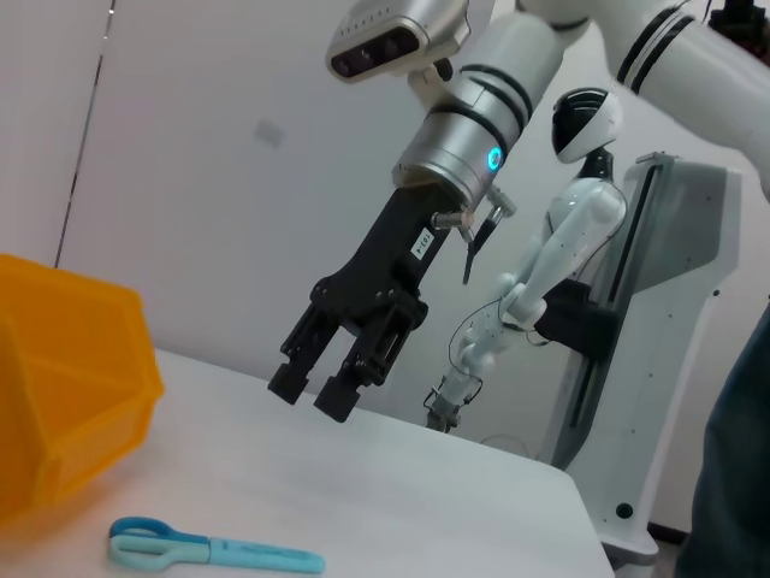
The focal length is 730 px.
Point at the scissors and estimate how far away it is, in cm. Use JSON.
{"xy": [209, 552], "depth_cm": 41.0}
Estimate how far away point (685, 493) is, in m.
2.70
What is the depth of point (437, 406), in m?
2.03
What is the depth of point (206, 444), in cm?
57.8
